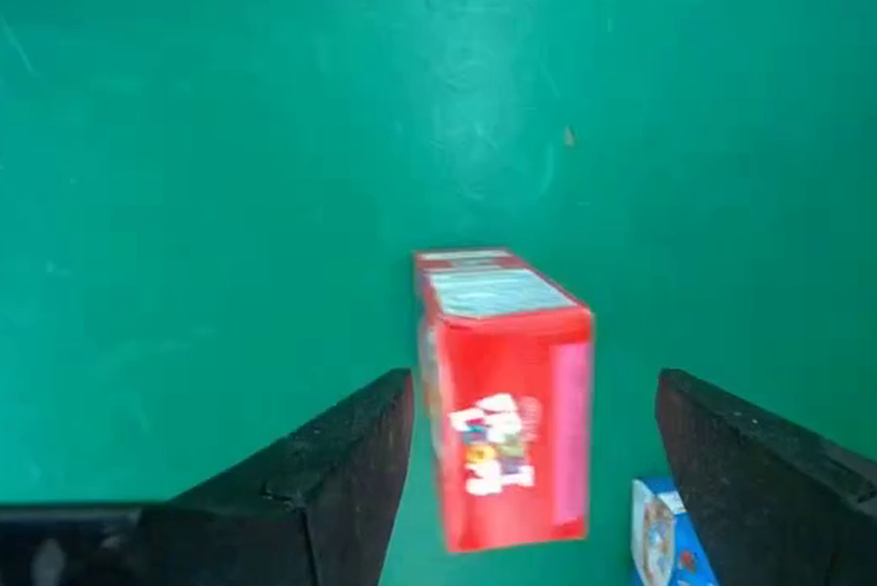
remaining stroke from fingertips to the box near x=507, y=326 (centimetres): 3.1
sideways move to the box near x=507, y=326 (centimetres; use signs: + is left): +0.5
